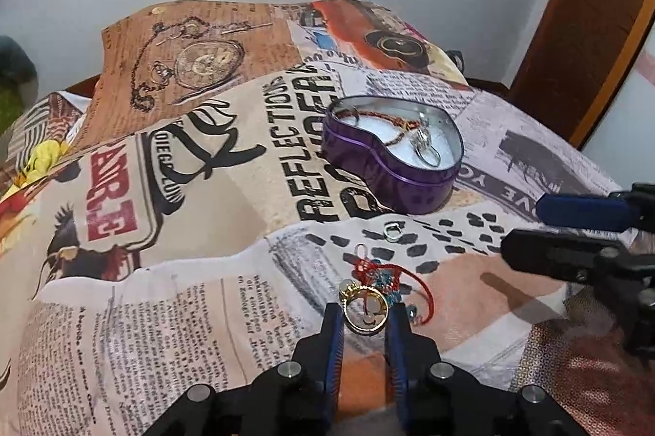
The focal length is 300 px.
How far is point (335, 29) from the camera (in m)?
0.59
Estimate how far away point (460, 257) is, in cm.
15.3
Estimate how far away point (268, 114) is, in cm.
21.9
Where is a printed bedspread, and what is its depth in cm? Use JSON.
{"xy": [181, 304], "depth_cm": 12.0}
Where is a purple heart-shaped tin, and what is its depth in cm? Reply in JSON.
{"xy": [391, 177], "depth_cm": 17.2}
